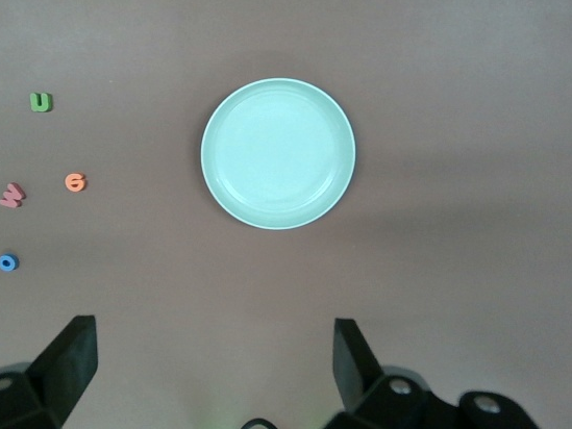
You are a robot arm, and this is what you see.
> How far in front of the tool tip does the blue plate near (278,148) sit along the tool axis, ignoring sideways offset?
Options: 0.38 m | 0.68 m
0.38 m
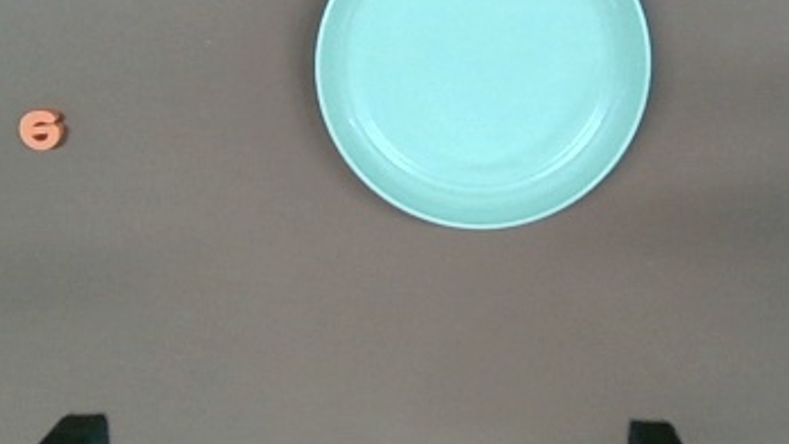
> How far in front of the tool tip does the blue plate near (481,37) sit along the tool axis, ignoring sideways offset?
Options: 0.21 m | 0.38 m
0.38 m
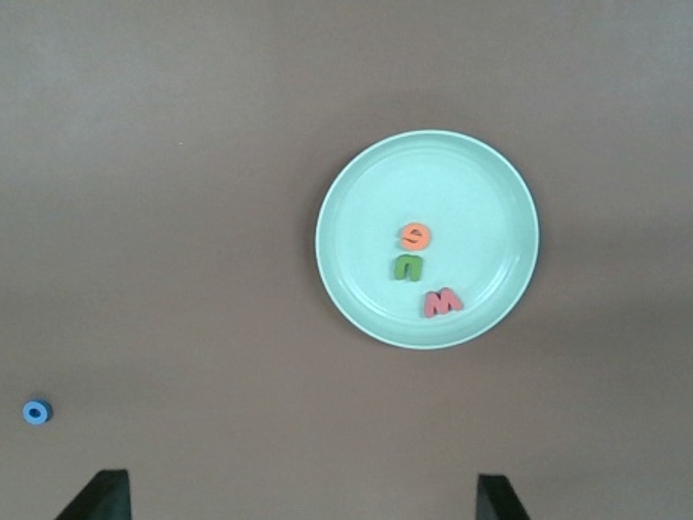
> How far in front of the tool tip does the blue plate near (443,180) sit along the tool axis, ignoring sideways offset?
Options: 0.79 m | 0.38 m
0.38 m
